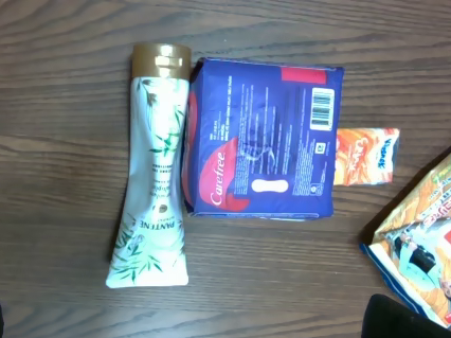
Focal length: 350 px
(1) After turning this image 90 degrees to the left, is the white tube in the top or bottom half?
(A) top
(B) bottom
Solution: (B) bottom
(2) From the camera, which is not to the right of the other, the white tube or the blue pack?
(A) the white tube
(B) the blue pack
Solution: (A) the white tube
